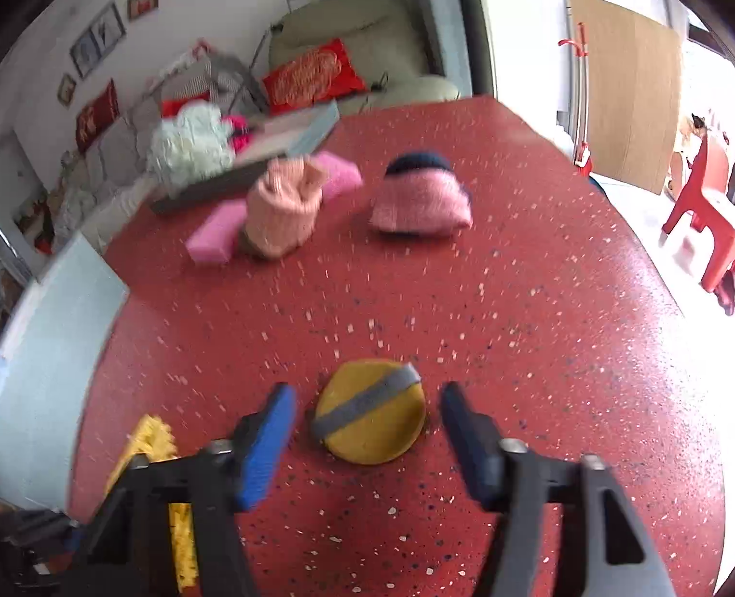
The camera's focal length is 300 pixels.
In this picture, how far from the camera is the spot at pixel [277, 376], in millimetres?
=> about 156 millimetres
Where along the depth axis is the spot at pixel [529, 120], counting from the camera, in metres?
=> about 0.882 metres
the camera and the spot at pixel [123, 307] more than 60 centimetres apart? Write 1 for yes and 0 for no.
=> 0
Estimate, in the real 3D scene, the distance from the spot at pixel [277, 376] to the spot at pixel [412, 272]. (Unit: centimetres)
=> about 10.2 centimetres
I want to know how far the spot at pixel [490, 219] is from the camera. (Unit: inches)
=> about 7.8 inches
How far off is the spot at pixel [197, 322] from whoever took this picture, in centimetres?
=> about 20.1 centimetres
